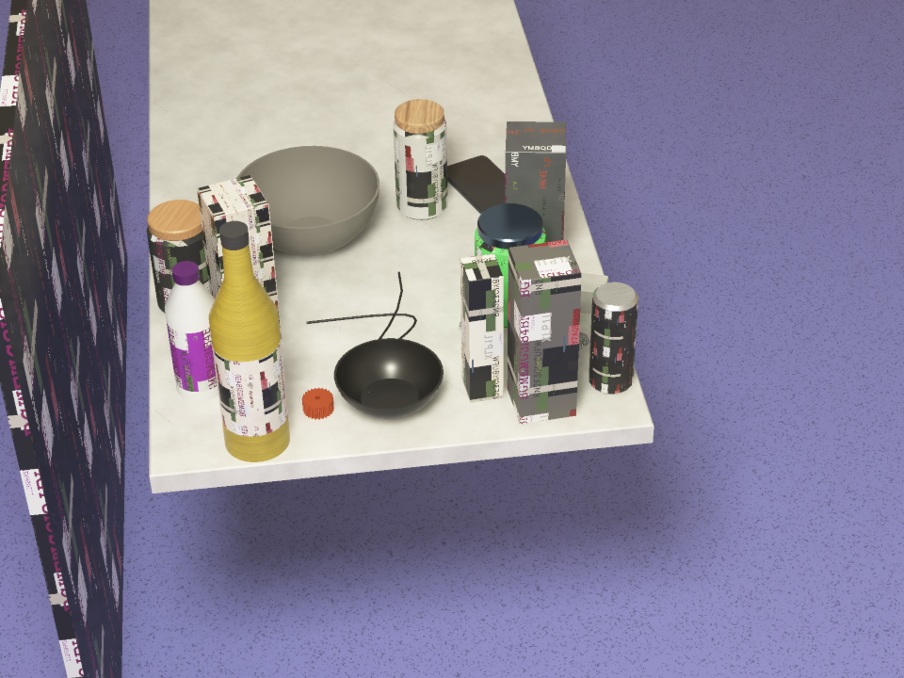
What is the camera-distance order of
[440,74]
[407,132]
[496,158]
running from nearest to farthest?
[407,132] < [496,158] < [440,74]

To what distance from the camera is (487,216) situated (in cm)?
218.1

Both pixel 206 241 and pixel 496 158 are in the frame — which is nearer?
pixel 206 241

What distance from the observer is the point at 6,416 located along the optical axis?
3.091 meters

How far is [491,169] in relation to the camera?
2.488 m

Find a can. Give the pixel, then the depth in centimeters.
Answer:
[613, 337], 206.8 centimeters

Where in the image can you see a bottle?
(190,334)

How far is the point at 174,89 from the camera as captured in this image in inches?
105.59

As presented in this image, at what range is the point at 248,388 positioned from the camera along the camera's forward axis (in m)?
1.975

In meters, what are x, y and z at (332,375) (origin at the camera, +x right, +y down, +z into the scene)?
(-0.144, 0.044, 2.164)

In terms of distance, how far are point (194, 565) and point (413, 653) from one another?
39.4 centimetres

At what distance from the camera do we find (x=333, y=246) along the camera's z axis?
2.308 m

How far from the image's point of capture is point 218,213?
207.3 centimetres

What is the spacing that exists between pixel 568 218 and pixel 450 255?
17.8cm

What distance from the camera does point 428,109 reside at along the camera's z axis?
7.676 feet

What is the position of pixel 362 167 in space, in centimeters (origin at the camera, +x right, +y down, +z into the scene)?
(-12.0, -23.0, 238.8)

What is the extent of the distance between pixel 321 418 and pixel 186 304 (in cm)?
20.8

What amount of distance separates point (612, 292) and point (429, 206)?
0.412 meters

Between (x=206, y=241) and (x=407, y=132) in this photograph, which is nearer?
(x=206, y=241)
